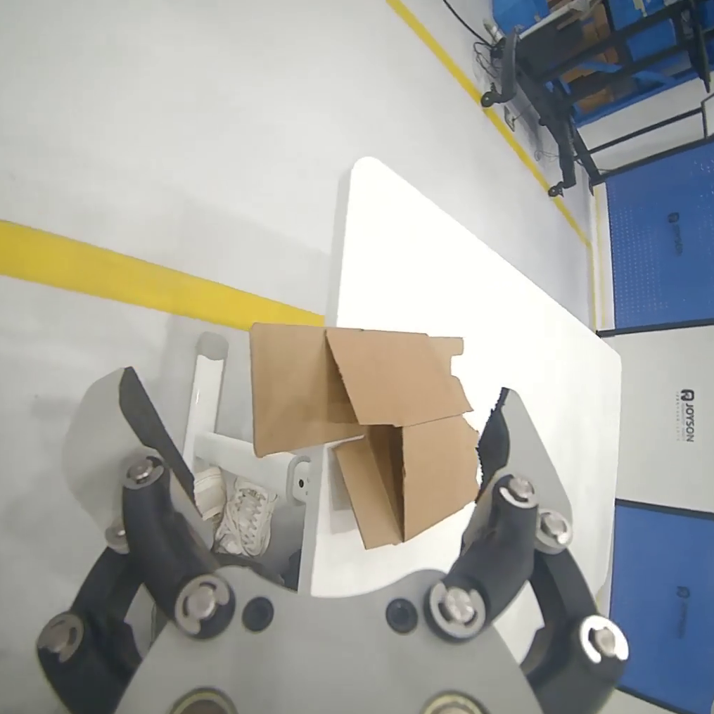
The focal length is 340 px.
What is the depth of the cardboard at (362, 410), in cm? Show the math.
True size ≈ 13.8 cm
Opposite edges: (360, 532), (364, 330)
Apparent size = √((364 - 360)² + (532 - 330)²) = 202 px
Distance from the camera = focal length × true size / apparent size = 340 × 13.8 / 202 = 23.2 cm
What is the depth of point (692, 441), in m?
2.366
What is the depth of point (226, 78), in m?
0.838
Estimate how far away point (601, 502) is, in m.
0.754
